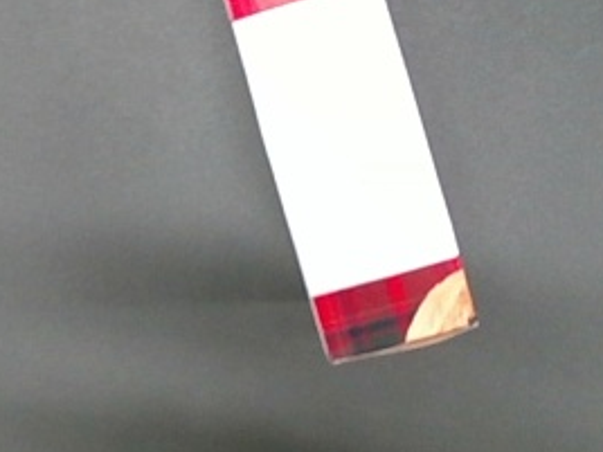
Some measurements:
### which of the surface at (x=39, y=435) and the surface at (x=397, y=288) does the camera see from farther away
surface at (x=39, y=435)

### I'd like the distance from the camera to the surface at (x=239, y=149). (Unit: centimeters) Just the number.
30.5

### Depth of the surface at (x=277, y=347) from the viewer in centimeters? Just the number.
31.2

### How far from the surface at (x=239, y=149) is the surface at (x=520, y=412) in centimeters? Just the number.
13.4

